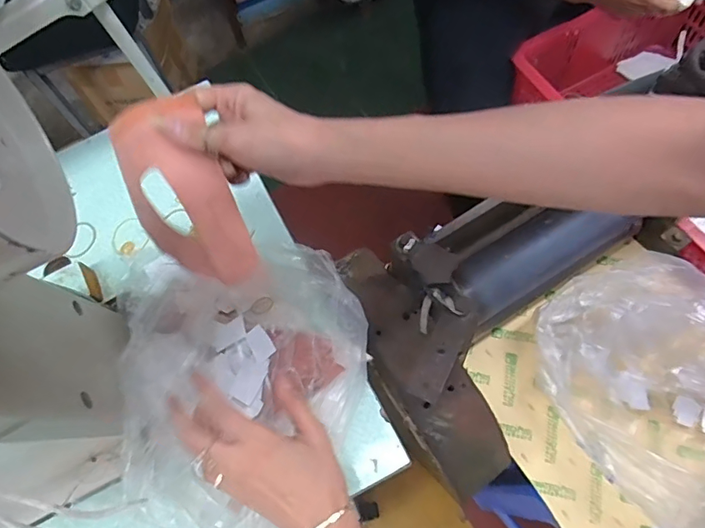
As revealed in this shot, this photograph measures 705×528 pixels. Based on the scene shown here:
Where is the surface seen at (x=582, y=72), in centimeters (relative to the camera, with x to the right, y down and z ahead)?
(49.4, -41.3, 109.4)

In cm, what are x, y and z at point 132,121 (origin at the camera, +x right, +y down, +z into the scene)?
(-15.9, -10.3, 35.0)

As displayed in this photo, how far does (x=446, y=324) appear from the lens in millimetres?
478

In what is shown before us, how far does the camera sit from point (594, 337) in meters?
0.660

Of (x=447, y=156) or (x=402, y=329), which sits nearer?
(x=447, y=156)

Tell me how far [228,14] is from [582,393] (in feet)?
5.430

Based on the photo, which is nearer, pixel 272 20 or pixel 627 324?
pixel 627 324

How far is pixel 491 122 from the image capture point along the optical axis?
318mm

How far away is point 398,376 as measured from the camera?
0.503 m

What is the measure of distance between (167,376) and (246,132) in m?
0.240

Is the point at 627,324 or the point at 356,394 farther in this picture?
the point at 627,324

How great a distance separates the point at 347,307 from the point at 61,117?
1146 mm

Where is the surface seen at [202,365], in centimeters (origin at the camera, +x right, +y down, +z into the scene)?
(-14.2, 9.6, 46.1)

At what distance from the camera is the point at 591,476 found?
65.9 cm

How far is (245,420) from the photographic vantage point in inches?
14.07

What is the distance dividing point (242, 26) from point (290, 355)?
158.6cm

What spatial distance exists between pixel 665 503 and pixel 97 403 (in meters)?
0.595

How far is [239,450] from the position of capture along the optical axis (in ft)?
1.155

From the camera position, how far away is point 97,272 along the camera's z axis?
1.759 ft

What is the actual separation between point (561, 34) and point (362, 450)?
819mm

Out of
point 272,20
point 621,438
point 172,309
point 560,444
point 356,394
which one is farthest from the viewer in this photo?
point 272,20

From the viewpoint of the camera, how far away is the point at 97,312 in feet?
1.396

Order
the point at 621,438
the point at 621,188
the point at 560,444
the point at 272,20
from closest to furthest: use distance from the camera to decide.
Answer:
the point at 621,188
the point at 621,438
the point at 560,444
the point at 272,20
